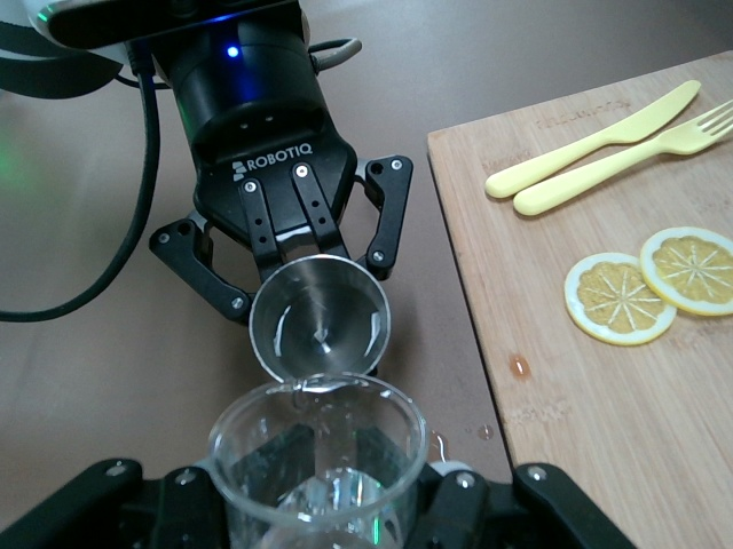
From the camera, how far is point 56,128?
1.897 feet

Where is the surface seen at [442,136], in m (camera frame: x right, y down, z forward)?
(0.060, -0.114, 0.361)

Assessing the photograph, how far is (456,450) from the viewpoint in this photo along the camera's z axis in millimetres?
251

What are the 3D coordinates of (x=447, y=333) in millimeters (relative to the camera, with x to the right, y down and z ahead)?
(51, 37, 290)

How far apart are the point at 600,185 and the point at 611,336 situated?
0.113 m

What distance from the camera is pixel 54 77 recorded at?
24.4cm

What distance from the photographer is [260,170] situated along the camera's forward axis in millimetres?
217

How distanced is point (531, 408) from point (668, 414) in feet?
0.210

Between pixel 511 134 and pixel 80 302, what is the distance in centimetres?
30.9

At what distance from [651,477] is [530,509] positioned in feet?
0.490

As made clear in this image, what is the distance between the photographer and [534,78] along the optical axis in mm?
398

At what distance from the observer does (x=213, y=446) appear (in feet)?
0.378

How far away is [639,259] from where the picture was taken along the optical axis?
0.260 metres

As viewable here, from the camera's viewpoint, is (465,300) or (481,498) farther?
(465,300)

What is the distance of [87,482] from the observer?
0.322ft

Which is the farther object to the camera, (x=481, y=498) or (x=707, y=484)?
(x=707, y=484)

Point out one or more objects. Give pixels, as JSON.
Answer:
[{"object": "clear glass cup", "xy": [316, 464]}]

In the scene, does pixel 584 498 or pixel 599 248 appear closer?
pixel 584 498
